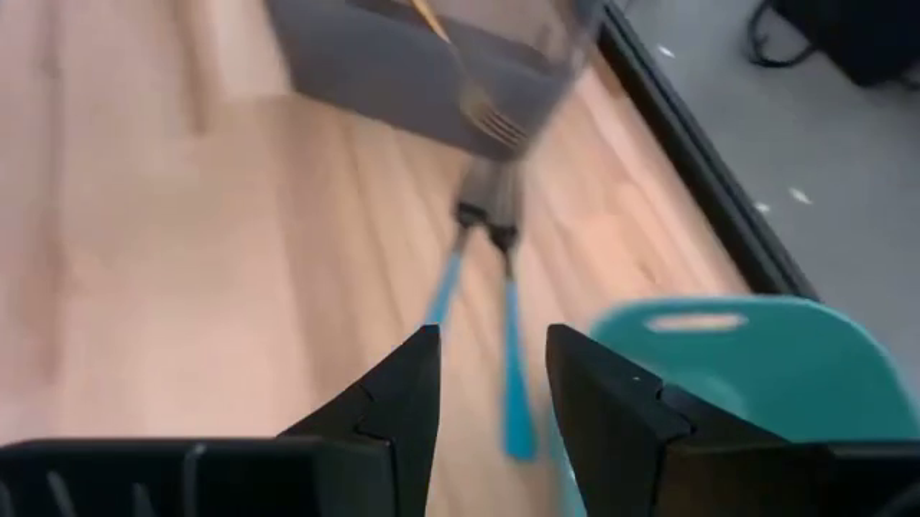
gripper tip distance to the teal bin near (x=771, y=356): 18.5 cm.
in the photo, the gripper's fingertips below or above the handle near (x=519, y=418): Above.
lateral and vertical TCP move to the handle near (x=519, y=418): Right by 2.1 cm, down by 10.4 cm.
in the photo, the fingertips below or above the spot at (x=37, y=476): Above.
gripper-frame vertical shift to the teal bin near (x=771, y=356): Down by 6.6 cm.
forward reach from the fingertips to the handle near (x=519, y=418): 9.9 cm.
